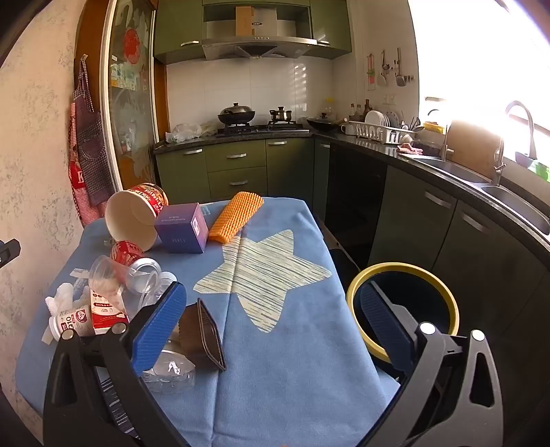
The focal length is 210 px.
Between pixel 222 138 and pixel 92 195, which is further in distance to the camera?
pixel 222 138

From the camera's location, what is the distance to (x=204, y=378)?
176 millimetres

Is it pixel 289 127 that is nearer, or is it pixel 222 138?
pixel 222 138

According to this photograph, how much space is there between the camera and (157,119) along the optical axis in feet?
4.676

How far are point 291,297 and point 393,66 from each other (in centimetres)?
175.3

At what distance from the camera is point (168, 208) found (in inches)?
14.05

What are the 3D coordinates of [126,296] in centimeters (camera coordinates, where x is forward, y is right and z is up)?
(23.9, -21.2, -10.4)

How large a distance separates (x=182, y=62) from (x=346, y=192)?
1.903 m

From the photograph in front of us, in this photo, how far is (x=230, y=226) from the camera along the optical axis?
408mm

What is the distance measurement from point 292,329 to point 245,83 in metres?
2.095

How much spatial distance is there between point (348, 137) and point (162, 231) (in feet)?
4.337

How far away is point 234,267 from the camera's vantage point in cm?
34.1

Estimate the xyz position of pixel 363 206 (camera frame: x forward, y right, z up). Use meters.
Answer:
(1.081, 0.496, 0.100)

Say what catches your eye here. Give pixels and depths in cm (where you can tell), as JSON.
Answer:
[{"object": "clear bottle", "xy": [172, 373]}, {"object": "brown tray", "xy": [206, 335]}, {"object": "yellow-rimmed bin", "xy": [406, 272], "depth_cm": 37.5}]

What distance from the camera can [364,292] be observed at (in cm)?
9.9

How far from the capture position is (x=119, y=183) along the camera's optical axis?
86.8cm

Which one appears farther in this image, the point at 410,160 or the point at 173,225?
the point at 410,160

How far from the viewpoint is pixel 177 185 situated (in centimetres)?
153.3
